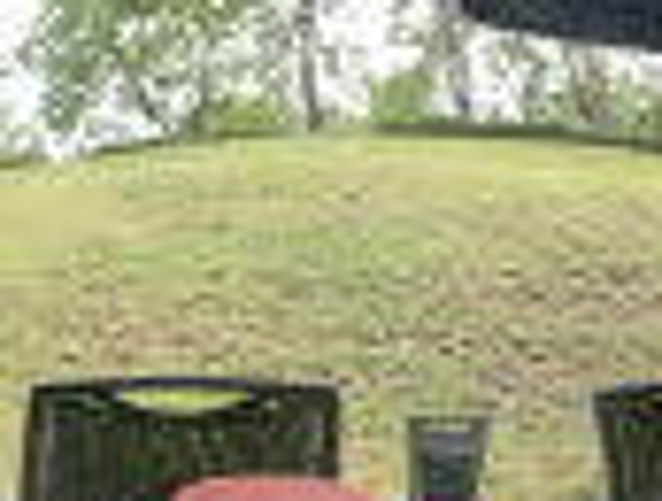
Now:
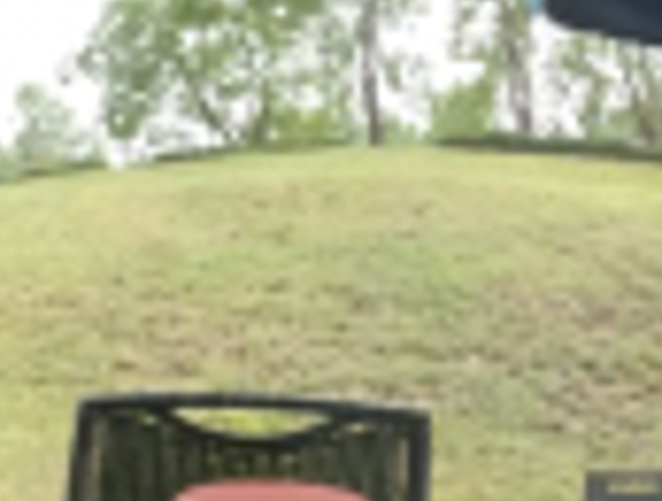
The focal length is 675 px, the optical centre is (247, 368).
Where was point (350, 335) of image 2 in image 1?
[286, 320]
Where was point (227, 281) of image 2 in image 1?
[166, 271]
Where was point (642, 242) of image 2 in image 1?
[573, 224]
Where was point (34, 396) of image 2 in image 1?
out of view
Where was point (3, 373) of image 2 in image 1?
out of view
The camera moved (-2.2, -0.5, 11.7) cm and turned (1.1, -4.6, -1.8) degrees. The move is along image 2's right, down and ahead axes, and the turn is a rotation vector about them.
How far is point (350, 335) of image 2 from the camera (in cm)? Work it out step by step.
Match in image 1: (286, 320)
Lens distortion: small
Without the rotation = (286, 320) rotated by (-1.1, 4.6, 1.8) degrees = (342, 335)
Disparity in x = 342 - 350 = -8 px, too small to triangulate
Estimated depth: about 327.8 cm
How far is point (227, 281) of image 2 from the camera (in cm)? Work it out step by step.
Match in image 1: (166, 271)
Lens distortion: small
Without the rotation = (166, 271) rotated by (-1.1, 4.6, 1.8) degrees = (224, 283)
Disparity in x = 224 - 227 = -3 px, too small to triangulate
Estimated depth: about 357.7 cm
